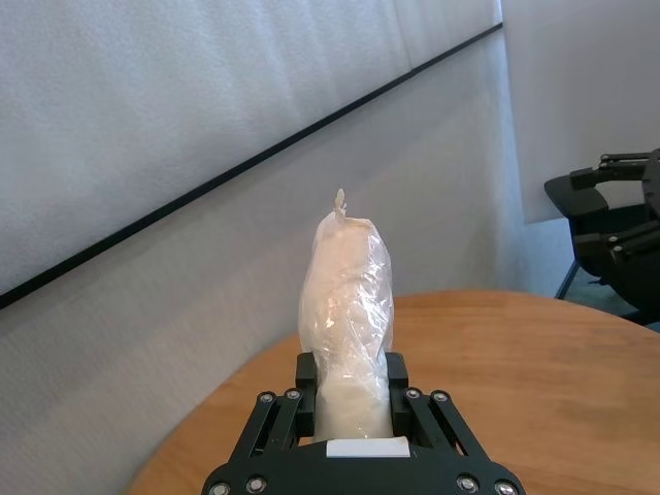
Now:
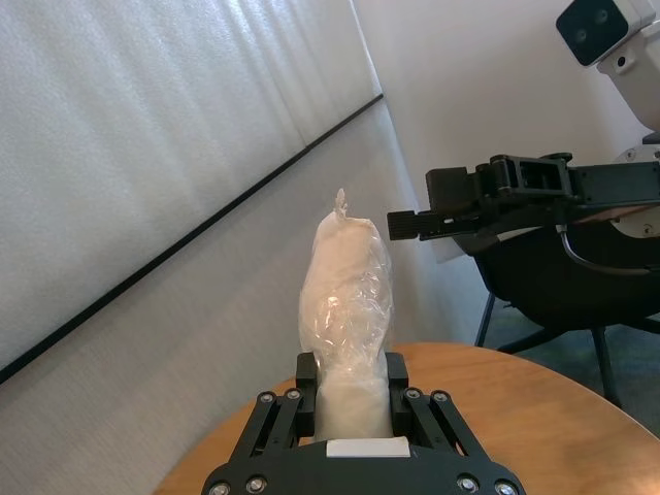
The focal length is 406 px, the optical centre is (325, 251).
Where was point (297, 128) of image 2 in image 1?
[406, 47]
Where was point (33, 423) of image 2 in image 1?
[125, 296]
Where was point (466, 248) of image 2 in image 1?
[565, 209]
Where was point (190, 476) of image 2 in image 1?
[256, 378]
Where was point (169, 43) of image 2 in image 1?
out of view
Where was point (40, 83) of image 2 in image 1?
out of view
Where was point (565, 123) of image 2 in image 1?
out of view
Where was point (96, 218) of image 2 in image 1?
[198, 106]
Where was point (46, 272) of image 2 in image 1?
[148, 153]
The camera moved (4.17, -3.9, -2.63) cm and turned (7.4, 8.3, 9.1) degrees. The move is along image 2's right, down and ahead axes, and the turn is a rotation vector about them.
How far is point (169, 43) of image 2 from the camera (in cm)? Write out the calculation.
Same point in image 1: out of view, so can't triangulate
Estimated depth ≈ 60.6 cm
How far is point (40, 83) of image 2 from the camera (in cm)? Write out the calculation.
Same point in image 1: out of view, so can't triangulate
Estimated depth ≈ 46.3 cm
